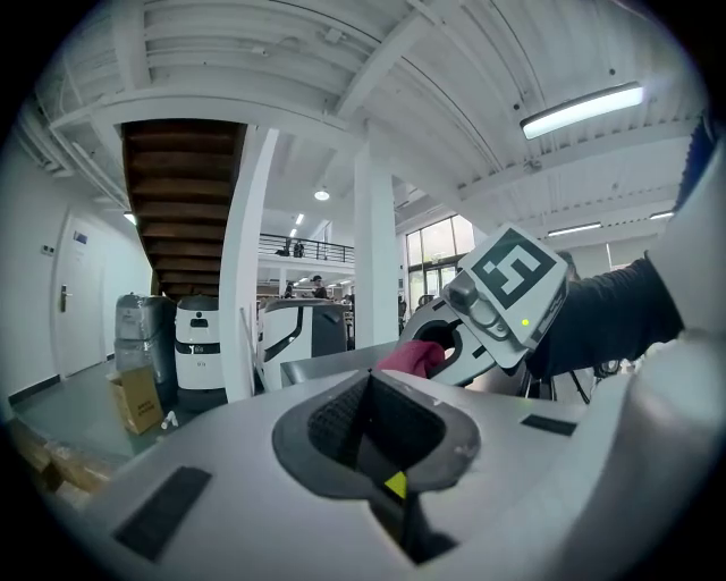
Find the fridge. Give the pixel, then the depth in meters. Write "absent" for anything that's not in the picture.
absent
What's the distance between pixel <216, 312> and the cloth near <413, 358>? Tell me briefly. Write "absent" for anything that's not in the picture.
About 1.76m.
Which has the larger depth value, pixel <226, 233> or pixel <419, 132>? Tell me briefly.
Pixel <419, 132>, it's more distant.
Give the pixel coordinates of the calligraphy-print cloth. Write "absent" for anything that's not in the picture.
absent
